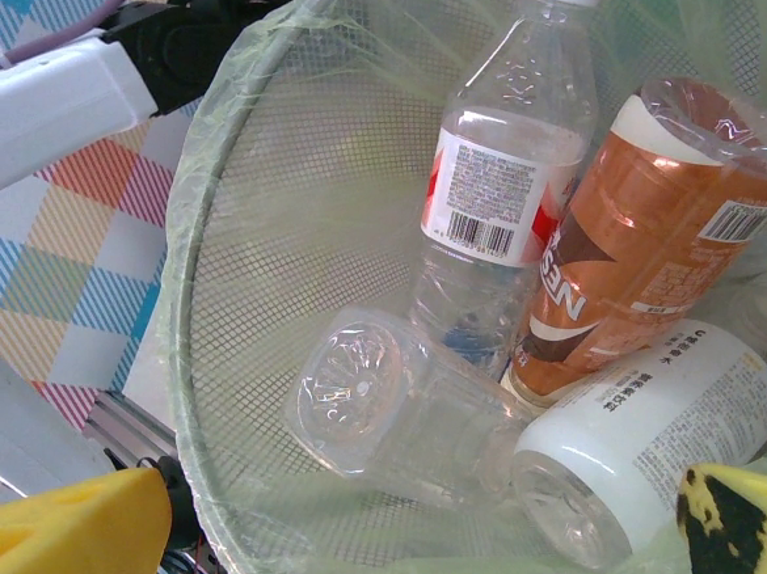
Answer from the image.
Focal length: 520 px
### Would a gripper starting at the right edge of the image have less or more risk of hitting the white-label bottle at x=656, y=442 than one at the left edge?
more

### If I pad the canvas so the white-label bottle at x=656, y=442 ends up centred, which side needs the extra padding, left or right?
right

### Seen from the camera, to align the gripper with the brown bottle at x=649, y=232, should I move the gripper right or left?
right

